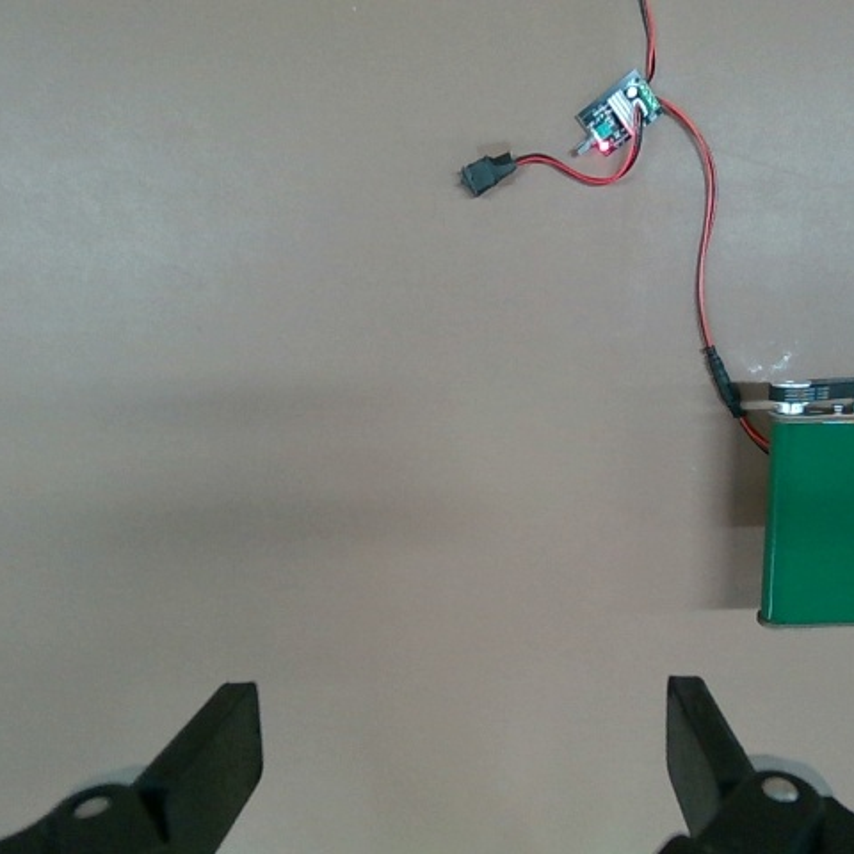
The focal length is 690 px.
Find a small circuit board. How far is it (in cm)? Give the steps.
Location: (605, 120)
Edges: (576, 148), (651, 89)
Span in the image = sqrt((651 - 576)^2 + (148 - 89)^2) = 95 px
Actual span ≈ 6.3 cm
Depth = focal length * actual span / span in the image = 690 * 6.3 / 95 = 45.8 cm
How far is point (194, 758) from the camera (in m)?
0.118
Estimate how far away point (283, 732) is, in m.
0.597
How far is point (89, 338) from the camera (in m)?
0.520
